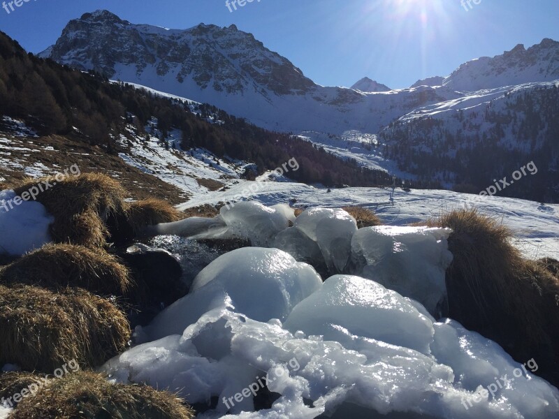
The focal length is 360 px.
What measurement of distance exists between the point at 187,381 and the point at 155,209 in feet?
16.0

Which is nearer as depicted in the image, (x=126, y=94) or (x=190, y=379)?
(x=190, y=379)

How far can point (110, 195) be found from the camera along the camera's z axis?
21.1 ft

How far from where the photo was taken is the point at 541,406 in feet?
13.0

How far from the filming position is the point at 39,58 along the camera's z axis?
37812 millimetres

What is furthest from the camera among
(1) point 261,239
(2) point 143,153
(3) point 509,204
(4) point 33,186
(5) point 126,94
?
(5) point 126,94

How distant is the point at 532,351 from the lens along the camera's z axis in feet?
17.9

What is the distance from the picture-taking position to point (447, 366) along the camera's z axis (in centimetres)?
402

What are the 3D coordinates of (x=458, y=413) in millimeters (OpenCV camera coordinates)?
(1709, 1949, 3465)

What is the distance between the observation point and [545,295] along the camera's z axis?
607 cm

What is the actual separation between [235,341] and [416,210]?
17450mm

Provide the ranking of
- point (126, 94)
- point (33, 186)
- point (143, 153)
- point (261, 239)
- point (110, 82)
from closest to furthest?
1. point (33, 186)
2. point (261, 239)
3. point (143, 153)
4. point (126, 94)
5. point (110, 82)

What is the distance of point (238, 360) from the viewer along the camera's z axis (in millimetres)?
3791

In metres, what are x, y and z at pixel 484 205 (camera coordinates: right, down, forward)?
(12.51, -0.23, 22.08)

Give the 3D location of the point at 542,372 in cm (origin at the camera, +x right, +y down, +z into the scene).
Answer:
(370, 230, 510)

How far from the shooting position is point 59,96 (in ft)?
99.2

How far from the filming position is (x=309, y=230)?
7055 mm

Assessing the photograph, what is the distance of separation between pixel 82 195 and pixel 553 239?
61.6 feet

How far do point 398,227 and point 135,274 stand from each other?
468 centimetres

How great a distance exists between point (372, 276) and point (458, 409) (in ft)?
8.82

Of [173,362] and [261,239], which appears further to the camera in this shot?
[261,239]

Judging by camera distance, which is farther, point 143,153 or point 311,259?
point 143,153

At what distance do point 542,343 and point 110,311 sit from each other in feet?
20.5
